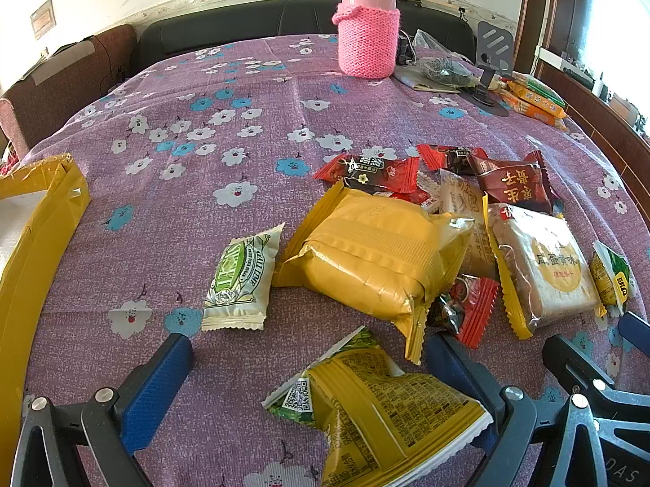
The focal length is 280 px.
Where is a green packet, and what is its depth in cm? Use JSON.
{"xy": [236, 299], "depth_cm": 10.5}
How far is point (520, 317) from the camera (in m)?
0.098
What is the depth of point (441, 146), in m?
0.187
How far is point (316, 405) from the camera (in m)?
0.081
